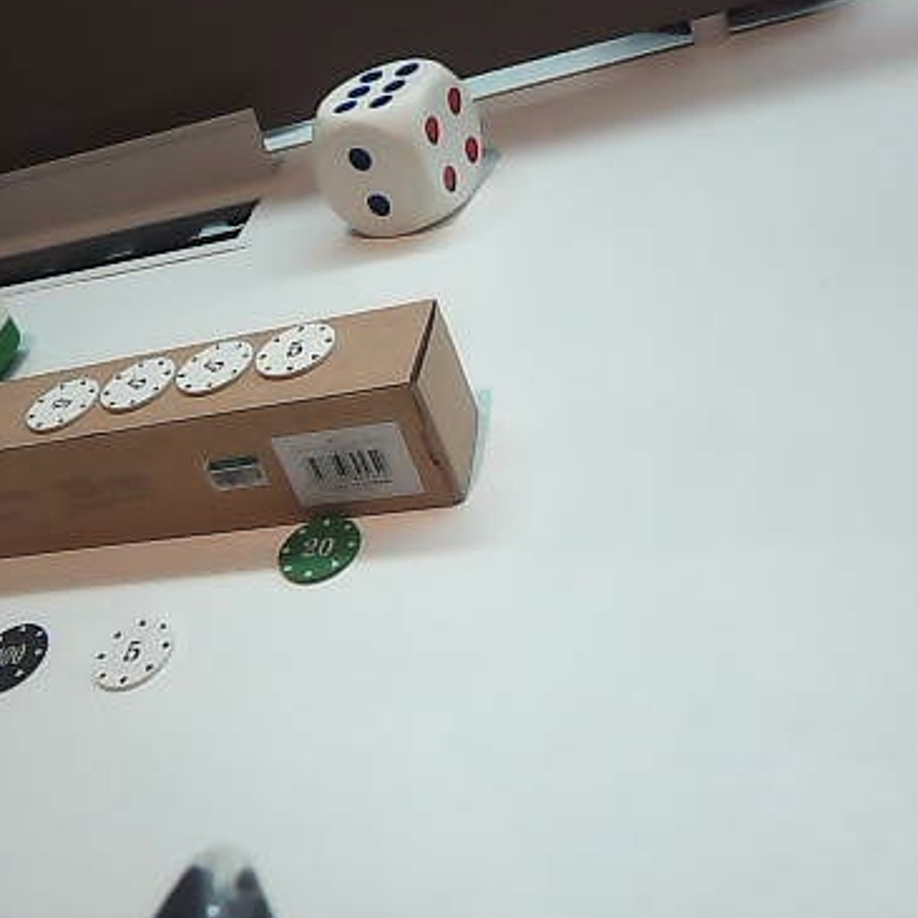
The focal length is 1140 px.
The box near (365, 431) lies ahead of the gripper tips, along the gripper axis, by 35 cm.
Taken left-right from the claw, the box near (365, 431) is located 2 cm right.
Along the tool axis, the green chip near (325, 544) sits beyond the tool tip by 34 cm.
